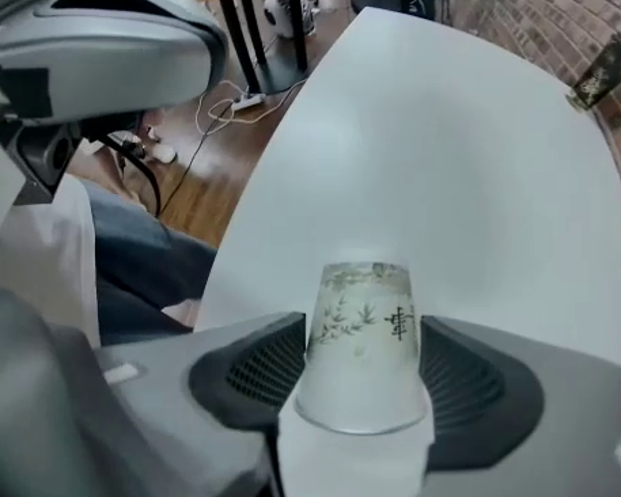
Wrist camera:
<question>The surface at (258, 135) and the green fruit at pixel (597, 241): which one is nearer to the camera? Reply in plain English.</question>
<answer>I can't find the green fruit in this picture.</answer>
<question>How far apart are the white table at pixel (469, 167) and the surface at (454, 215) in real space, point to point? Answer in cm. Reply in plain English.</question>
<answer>The Euclidean distance from the white table at pixel (469, 167) to the surface at (454, 215) measures 6.3 centimeters.</answer>
